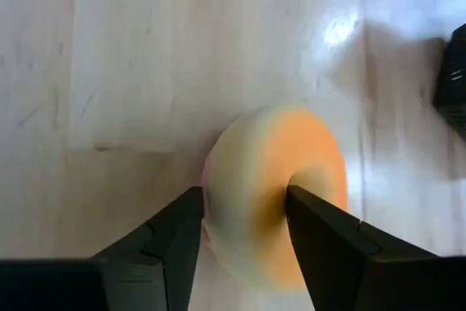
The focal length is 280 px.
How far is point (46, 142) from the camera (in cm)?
10.5
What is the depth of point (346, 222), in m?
0.075
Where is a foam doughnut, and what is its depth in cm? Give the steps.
Location: (275, 150)
Edge pixels: (271, 108), (279, 289)
Apparent size = √((279 - 271)² + (289 - 108)²) = 181 px
Physical size ≈ 7.1 cm
Distance = focal length × physical size / apparent size = 280 × 7.1 / 181 = 11.0 cm
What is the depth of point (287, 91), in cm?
16.4
